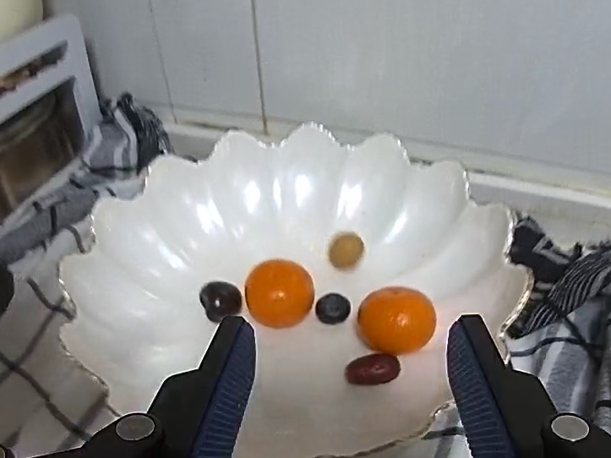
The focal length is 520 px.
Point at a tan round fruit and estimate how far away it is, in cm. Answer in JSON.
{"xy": [346, 249], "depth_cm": 38.4}
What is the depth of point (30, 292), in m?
0.350
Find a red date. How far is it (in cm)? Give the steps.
Position in the image: (373, 369)
Endpoints: (345, 369), (400, 369)
Size in pixels = 400 − 345 = 55 px
Actual size ≈ 3.2 cm
Depth = focal length × actual size ÷ size in pixels = 520 × 3.2 ÷ 55 = 30.3 cm
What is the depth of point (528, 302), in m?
0.335
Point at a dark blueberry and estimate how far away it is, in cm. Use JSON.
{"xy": [333, 308], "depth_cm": 32.9}
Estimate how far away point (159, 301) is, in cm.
33.4
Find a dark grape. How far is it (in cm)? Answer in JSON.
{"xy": [221, 297], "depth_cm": 32.2}
